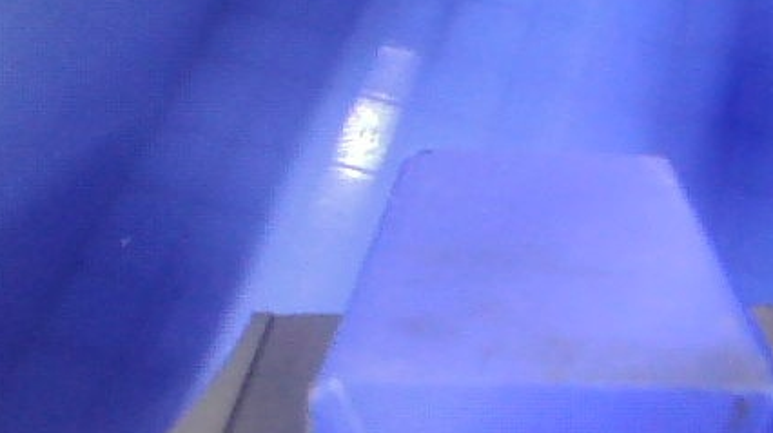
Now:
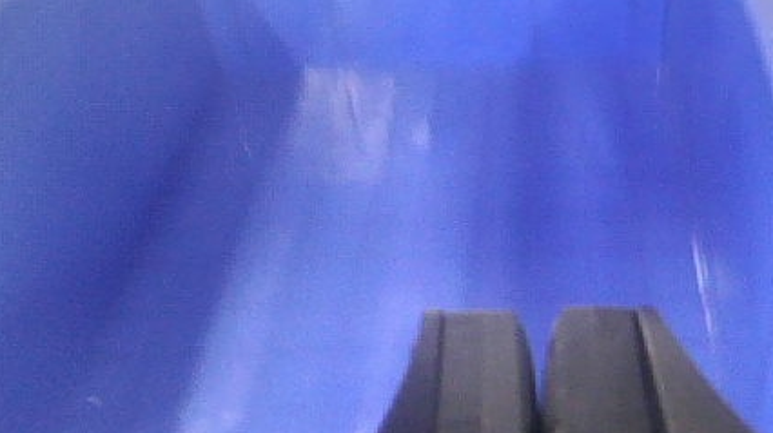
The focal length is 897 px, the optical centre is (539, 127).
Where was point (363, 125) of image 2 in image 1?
out of view
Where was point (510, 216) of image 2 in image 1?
[707, 129]
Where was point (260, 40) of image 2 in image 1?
out of view
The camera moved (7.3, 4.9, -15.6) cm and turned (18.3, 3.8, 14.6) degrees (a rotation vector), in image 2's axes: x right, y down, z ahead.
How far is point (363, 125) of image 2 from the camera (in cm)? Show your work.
Match in image 1: out of view, so can't triangulate
Estimated depth ≈ 57.4 cm
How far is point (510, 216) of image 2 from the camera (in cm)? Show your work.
Match in image 1: (707, 129)
Lens distortion: small
Without the rotation = (707, 129) rotated by (-18.3, -3.8, -14.6) degrees = (685, 383)
Disparity in x = 685 - 510 = 175 px
Pixels from centre = 685 - 539 = 146 px
Depth = (focal length · move right - pixels from centre · move ahead) / disparity = (897 · 7.3 - 146 · (-15.6)) / 175 = (6548.1 - (-2277.6)) / 175 = 8825.7 / 175 = 50.4 cm
